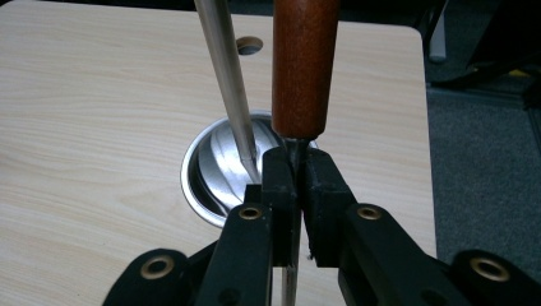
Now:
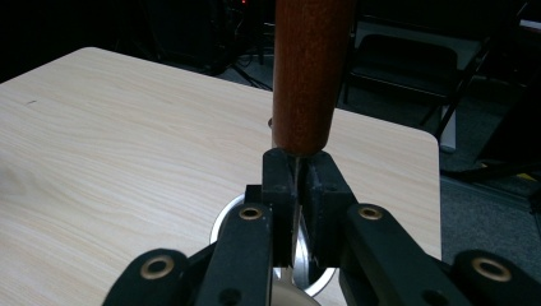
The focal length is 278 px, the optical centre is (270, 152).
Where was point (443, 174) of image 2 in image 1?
[434, 85]
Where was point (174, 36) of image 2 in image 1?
out of view
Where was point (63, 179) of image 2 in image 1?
[13, 145]
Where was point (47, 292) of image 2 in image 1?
[18, 257]
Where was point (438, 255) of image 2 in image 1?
[426, 151]
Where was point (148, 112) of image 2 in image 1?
[96, 60]
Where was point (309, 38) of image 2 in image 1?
moved
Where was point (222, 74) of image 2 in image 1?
hidden
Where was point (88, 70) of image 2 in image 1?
[19, 26]
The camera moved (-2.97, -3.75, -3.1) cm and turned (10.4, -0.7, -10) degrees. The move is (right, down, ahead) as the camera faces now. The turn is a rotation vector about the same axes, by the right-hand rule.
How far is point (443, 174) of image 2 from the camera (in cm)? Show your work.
In image 1: (434, 85)
Lens distortion: small
Without the rotation = (434, 85) rotated by (-10.4, 0.7, 10) degrees = (440, 165)
Disparity in y = 165 - 174 = -9 px, too small to triangulate
Depth by eye: about 120.2 cm
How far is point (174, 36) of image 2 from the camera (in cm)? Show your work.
In image 1: out of view, so can't triangulate
Depth by eye: about 155.8 cm
